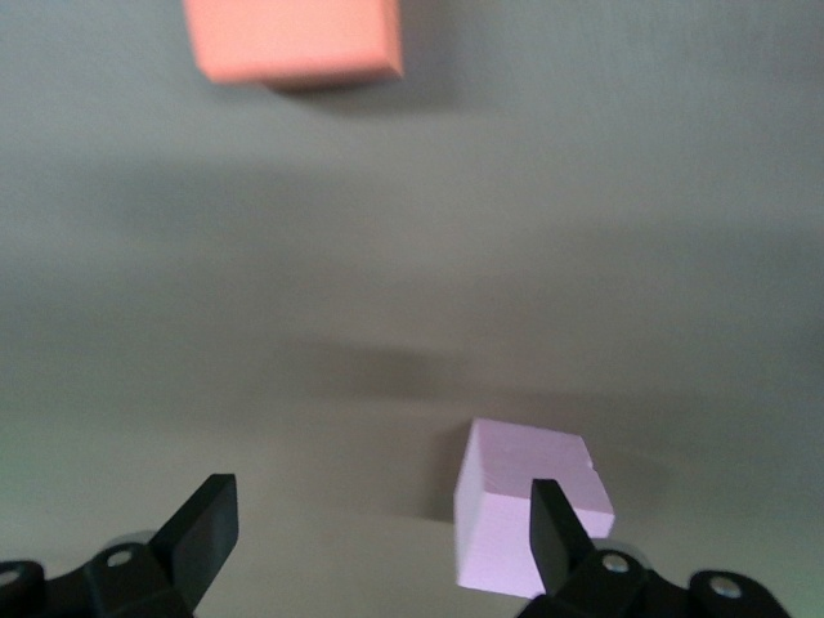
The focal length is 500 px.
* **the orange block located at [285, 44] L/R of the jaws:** left
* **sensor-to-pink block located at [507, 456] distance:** 24.3 cm
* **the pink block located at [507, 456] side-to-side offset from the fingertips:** right: 5.5 cm
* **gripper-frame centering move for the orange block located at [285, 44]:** left: 3.2 cm, up: 14.9 cm
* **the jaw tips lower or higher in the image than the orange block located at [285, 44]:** lower
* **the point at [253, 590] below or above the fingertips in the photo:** below
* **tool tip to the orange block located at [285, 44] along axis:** 0.7 cm
